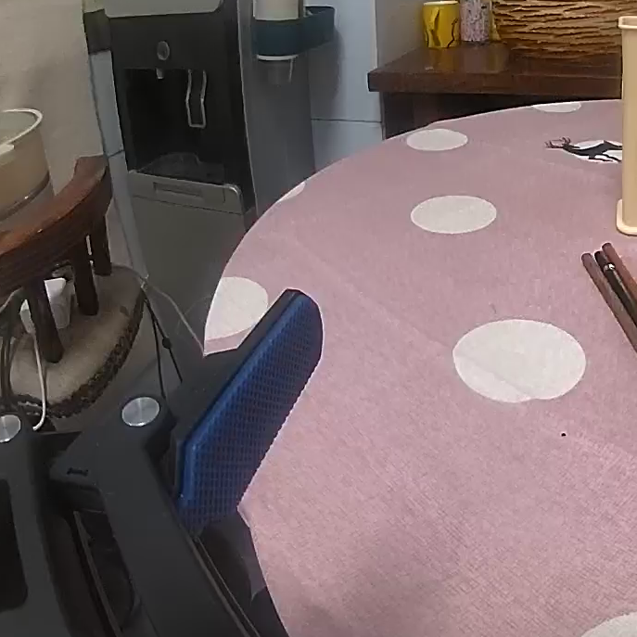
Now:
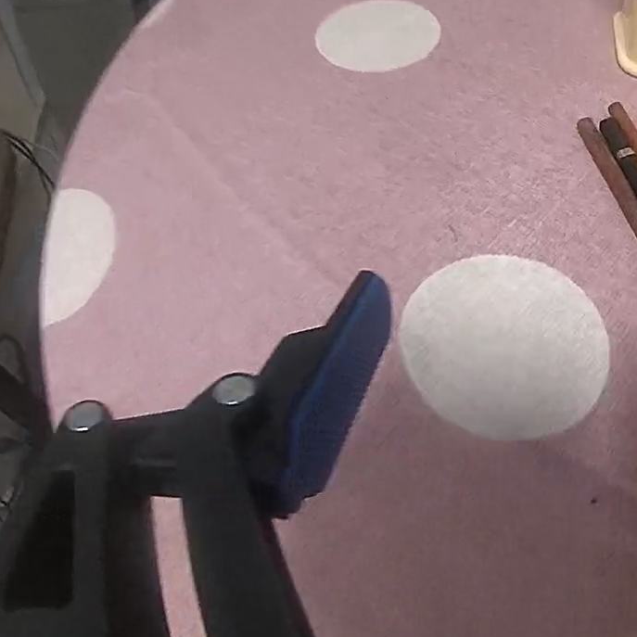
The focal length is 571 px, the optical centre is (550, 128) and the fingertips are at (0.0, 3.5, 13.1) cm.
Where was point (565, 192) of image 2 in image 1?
[569, 293]
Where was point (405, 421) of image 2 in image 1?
[451, 391]
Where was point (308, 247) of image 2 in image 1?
[402, 314]
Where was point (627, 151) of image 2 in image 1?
[610, 266]
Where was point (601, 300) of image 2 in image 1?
[584, 342]
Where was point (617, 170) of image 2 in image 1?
[602, 278]
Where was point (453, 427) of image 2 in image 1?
[479, 396]
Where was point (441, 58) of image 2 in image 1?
[496, 228]
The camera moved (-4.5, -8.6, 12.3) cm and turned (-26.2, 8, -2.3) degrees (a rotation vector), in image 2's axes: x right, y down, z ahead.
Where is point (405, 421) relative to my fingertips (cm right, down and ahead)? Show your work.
Match in image 1: (451, 391)
Lens distortion: large, but it has little effect on this depth
Corrected for the turn = (451, 391) rotated by (26.2, -8, 2.3) degrees = (373, 111)
Parallax in y = 111 - 421 = -310 px
Pixels from centre = 111 - 128 = -17 px
Depth = (focal length * move down - pixels from centre * move ahead) / parallax = (571 * (-8.6) - (-17) * 12.3) / (-310) = (-4910.6 - (-209.1)) / (-310) = -4701.5 / (-310) = 15.2 cm
Right of the camera ~ -4.4 cm
Down from the camera ~ 8.9 cm
Offset = (right, down, depth) - fingertips = (-4.4, 8.9, 15.2) - (0.0, 3.5, 13.1) = (-4.4, 5.4, 2.1) cm
Between the fingers? no
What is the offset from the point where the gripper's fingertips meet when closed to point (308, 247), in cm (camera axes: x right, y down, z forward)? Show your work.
Match in image 1: (402, 314)
Lens distortion: large, but it has little effect on this depth
Corrected for the turn = (402, 314) rotated by (26.2, -8, 2.3) degrees = (317, 40)
Parallax in y = 40 - 247 = -207 px
Pixels from centre = 40 - 128 = -88 px
Depth = (focal length * move down - pixels from centre * move ahead) / parallax = (571 * (-8.6) - (-88) * 12.3) / (-207) = (-4910.6 - (-1082.4)) / (-207) = -3828.2 / (-207) = 18.5 cm
Right of the camera ~ -8.5 cm
Down from the camera ~ 4.2 cm
Offset = (right, down, depth) - fingertips = (-8.5, 4.2, 18.5) - (0.0, 3.5, 13.1) = (-8.5, 0.7, 5.4) cm
Between the fingers? no
